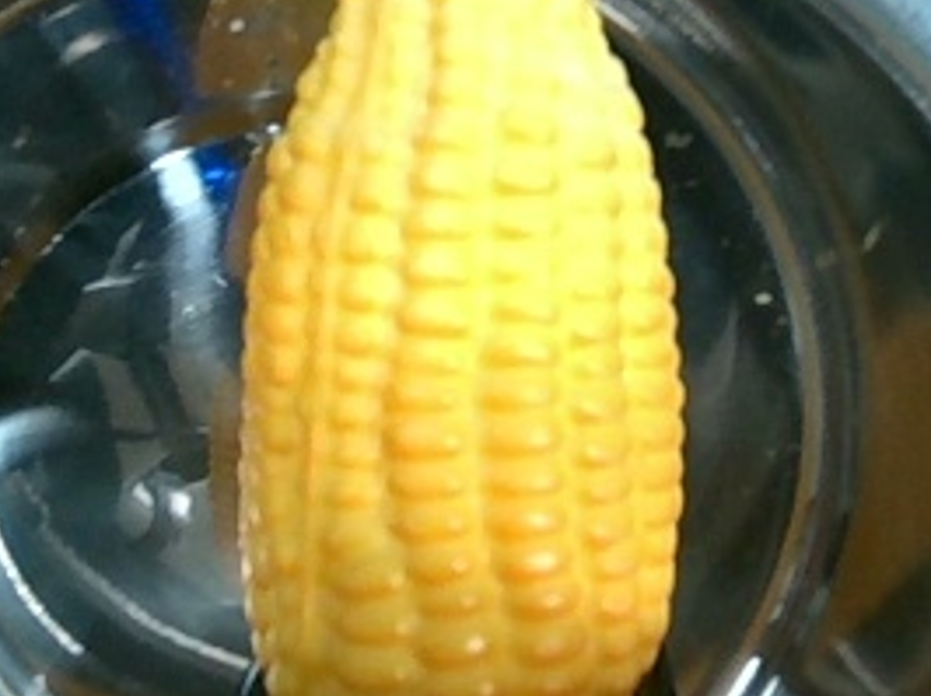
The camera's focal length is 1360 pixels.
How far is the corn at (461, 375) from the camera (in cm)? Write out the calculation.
Actual size: about 4.1 cm
Endpoints: (243, 375), (680, 375)
Apparent size = 680 - 243 = 437 px
Distance from the camera = focal length * actual size / apparent size = 1360 * 4.1 / 437 = 12.8 cm
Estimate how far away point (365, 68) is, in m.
0.122
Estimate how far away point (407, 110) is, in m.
0.120
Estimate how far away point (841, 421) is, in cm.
22.7
